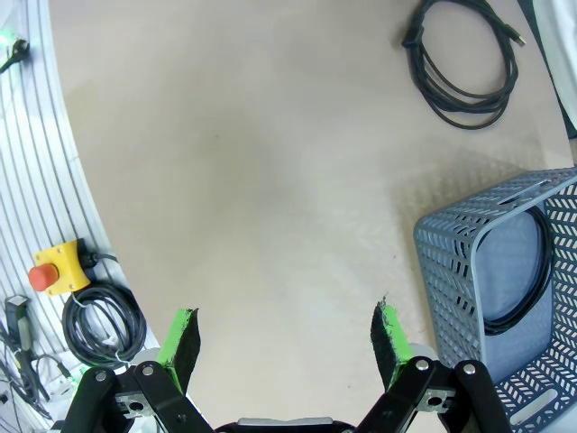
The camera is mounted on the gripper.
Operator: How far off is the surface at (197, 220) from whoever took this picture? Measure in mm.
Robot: 314
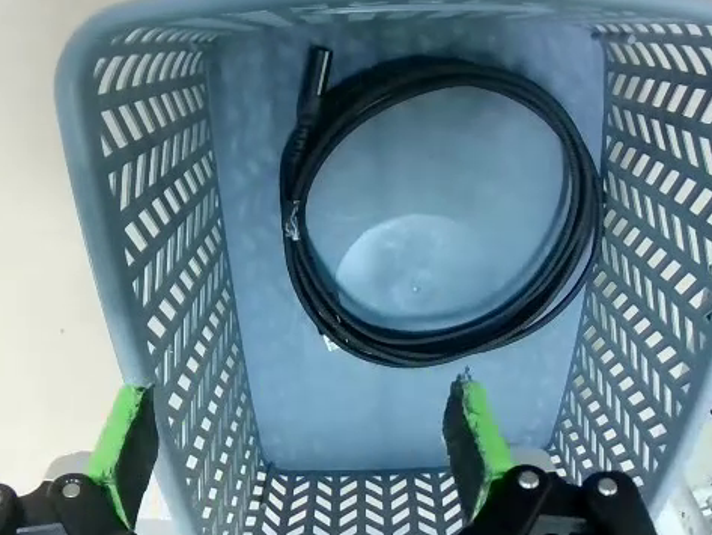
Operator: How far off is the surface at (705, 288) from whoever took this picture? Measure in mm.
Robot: 184
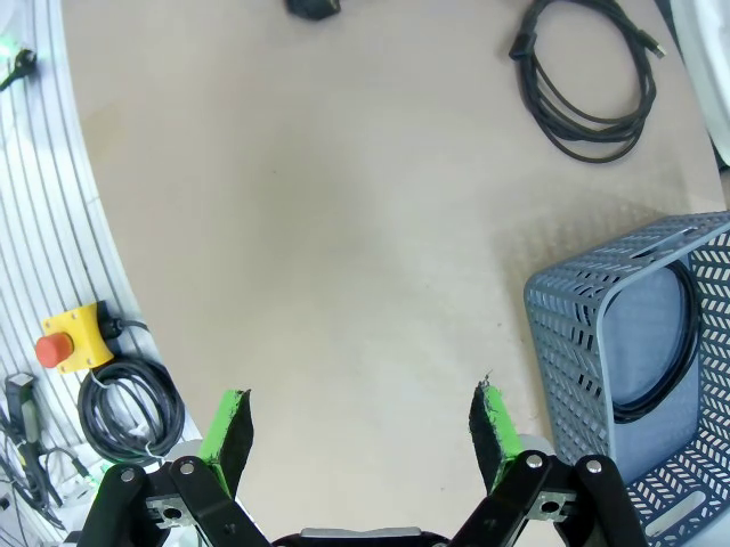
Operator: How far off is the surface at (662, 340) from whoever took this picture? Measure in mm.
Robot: 340
